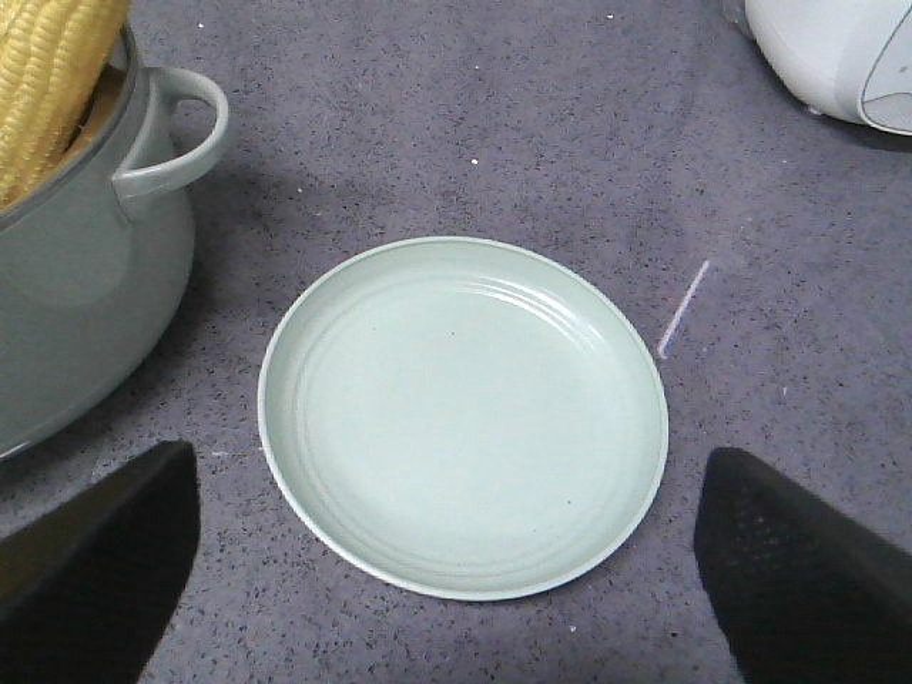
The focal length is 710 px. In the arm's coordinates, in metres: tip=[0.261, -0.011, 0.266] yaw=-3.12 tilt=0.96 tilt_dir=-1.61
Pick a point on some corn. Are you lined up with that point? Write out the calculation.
Corn: pixel (54, 42)
Going straight down, the gripper lands at: (400, 672)
Error right in the image ~ -0.146 m
Error up in the image ~ 0.193 m
Image right, in the arm's axes = (cos(yaw), sin(yaw)) = (cos(-3.12), sin(-3.12)) = (-1.000, -0.022)
Image up, in the arm's axes = (-sin(yaw), cos(yaw)) = (0.022, -1.000)
Move = error right * image right + error up * image up = -0.146 * (-1.000, -0.022) + 0.193 * (0.022, -1.000) = (0.150, -0.190) m
Target = tip + move = (0.261, -0.011) + (0.150, -0.190) = (0.411, -0.201) m
Length of the move = sqrt(0.150**2 + (-0.190)**2) = 0.242 m
Lined up (within 0.02 m)? 0.242 >= 0.02, so no
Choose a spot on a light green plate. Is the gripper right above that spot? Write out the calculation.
Light green plate: pixel (463, 413)
Going straight down, the gripper lands at: (400, 672)
Error right in the image ~ 0.027 m
Error up in the image ~ 0.117 m
Image right, in the arm's axes = (cos(yaw), sin(yaw)) = (cos(-3.12), sin(-3.12)) = (-1.000, -0.022)
Image up, in the arm's axes = (-sin(yaw), cos(yaw)) = (0.022, -1.000)
Move = error right * image right + error up * image up = 0.027 * (-1.000, -0.022) + 0.117 * (0.022, -1.000) = (-0.024, -0.118) m
Target = tip + move = (0.261, -0.011) + (-0.024, -0.118) = (0.237, -0.129) m
Length of the move = sqrt((-0.024)**2 + (-0.118)**2) = 0.120 m
Lined up (within 0.02 m)? 0.120 >= 0.02, so no
